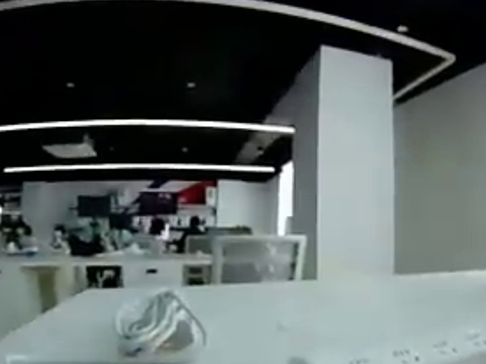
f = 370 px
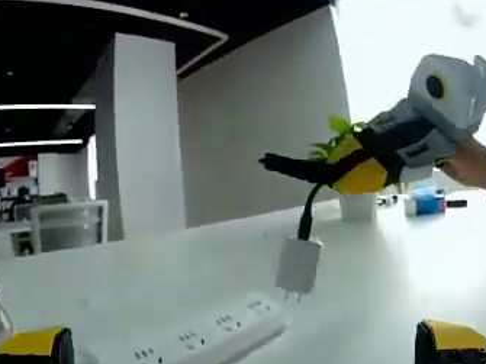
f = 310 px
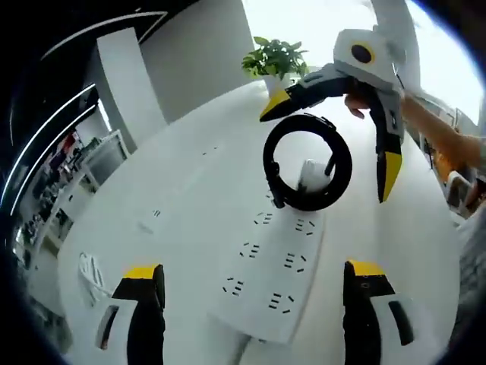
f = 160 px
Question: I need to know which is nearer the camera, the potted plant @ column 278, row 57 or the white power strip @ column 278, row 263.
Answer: The white power strip.

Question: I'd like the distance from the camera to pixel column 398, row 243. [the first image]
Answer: 3.53 metres.

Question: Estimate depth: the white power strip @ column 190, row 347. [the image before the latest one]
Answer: 0.23 metres.

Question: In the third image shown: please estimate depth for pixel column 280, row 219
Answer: 0.22 metres.

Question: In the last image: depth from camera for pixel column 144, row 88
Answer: 1.74 metres.

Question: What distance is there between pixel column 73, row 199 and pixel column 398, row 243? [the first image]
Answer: 4.98 metres.

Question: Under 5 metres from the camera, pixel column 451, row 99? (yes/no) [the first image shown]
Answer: Yes.

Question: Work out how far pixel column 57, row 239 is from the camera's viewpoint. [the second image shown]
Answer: 1.39 metres.

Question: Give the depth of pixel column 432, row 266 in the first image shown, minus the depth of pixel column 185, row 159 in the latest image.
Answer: 2.59 metres.

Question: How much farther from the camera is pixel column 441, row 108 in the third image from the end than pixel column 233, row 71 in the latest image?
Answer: 1.26 metres.

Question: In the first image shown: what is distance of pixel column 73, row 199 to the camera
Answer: 5.74 metres.

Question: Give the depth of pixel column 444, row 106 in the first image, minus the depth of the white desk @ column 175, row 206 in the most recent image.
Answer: 2.74 metres.

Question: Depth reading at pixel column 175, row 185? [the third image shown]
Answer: 0.33 metres.

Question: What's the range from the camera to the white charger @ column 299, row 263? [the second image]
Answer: 0.23 metres.

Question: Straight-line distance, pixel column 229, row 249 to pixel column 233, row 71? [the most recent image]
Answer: 2.42 metres.

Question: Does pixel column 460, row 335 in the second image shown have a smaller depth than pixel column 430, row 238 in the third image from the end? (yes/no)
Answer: Yes.

